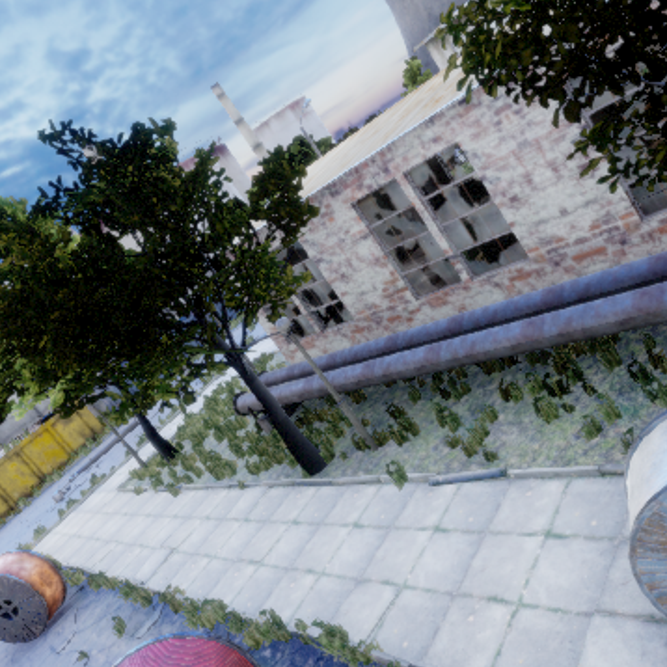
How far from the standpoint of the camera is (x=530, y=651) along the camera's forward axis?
21.7ft

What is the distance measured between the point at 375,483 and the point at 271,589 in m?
2.60

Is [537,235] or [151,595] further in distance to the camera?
[151,595]

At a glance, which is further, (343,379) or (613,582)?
(343,379)

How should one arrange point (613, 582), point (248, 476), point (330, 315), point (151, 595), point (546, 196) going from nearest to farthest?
point (613, 582) → point (546, 196) → point (151, 595) → point (248, 476) → point (330, 315)

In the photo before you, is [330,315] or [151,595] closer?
[151,595]

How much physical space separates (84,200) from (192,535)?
8.70 meters

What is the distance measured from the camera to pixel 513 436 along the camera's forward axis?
10.1m

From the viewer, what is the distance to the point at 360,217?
50.4 feet

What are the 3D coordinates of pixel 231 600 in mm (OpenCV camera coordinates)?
(-1813, 4822, 11460)

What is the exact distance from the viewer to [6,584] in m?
15.4

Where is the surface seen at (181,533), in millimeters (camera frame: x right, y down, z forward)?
(-3751, 4935, 15652)

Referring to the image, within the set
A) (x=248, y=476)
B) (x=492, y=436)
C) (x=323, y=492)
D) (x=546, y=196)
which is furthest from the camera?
(x=248, y=476)

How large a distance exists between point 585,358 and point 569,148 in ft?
13.3

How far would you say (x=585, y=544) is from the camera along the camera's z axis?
727 cm

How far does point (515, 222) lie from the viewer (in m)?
12.7

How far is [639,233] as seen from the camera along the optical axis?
11.2m

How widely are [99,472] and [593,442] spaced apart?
24.6 metres

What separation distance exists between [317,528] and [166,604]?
3881 millimetres

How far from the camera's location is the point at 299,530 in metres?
12.1

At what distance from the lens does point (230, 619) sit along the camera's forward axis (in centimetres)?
1050

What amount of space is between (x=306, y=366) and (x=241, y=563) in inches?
230

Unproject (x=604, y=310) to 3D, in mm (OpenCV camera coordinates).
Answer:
(4206, -389, 8989)
